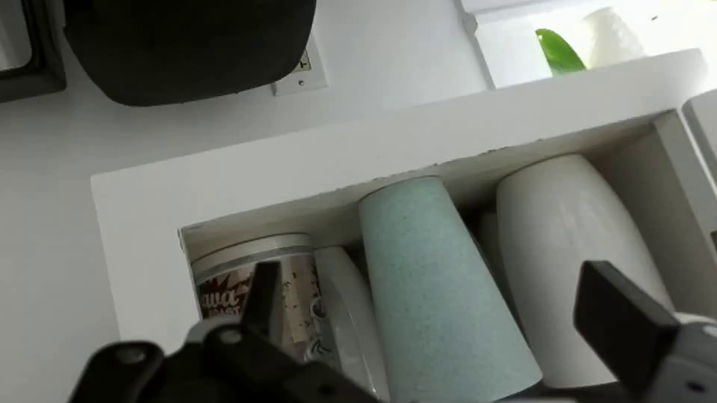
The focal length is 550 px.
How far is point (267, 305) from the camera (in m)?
0.128
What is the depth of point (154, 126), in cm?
62.3
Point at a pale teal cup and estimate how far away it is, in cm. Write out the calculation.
Location: (435, 292)
Endpoints: (377, 323), (489, 272)
Span in the image = sqrt((489 - 377)^2 + (323 - 272)^2) = 123 px
Physical span ≈ 6.9 cm
Depth = focal length * physical span / span in the image = 550 * 6.9 / 123 = 30.9 cm
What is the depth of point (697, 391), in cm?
8.9
